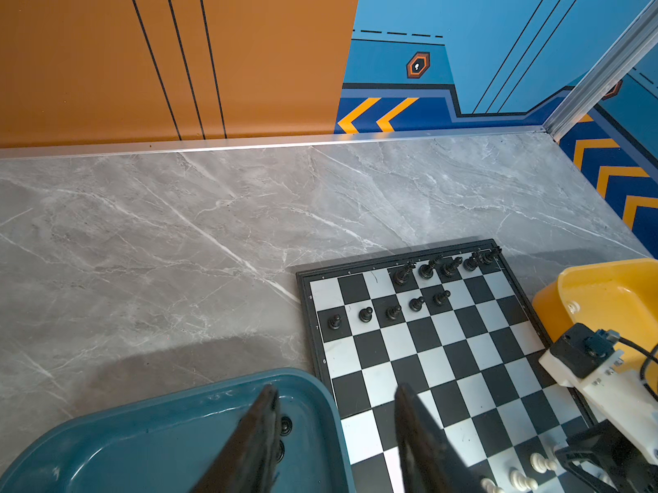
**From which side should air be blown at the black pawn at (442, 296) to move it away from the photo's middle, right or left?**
left

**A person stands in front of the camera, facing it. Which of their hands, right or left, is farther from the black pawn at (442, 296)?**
right

